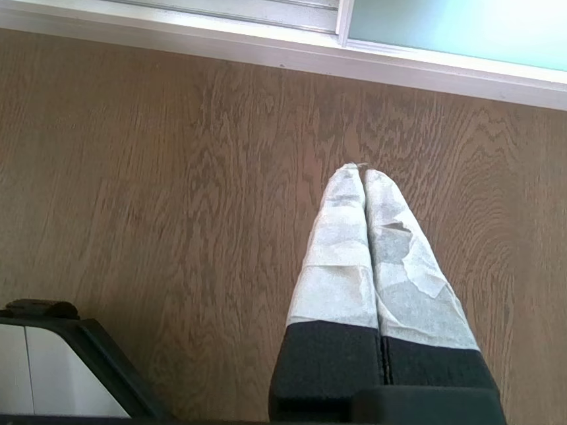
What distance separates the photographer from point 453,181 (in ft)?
2.066

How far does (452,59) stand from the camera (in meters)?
0.588

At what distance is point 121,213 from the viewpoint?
0.649 metres

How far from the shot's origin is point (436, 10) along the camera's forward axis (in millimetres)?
503

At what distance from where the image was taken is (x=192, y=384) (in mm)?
604

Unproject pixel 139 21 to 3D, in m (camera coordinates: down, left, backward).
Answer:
(-0.281, 0.209, -0.635)

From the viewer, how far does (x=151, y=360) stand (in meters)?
0.612

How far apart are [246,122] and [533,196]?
18.02 inches

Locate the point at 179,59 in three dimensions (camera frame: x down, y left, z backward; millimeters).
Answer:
(-244, 164, -685)

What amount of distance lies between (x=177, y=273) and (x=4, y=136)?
1.117 feet

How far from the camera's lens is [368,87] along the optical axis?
66.2 cm

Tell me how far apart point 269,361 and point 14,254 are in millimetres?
399

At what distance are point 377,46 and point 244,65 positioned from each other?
0.214 m

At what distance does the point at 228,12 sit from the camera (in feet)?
2.060

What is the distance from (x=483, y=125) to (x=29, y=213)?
2.298ft

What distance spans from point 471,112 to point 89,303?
0.640 m

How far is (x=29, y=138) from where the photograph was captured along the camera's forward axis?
0.674 meters

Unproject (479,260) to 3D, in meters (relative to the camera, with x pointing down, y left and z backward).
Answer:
(0.072, -0.294, -0.609)
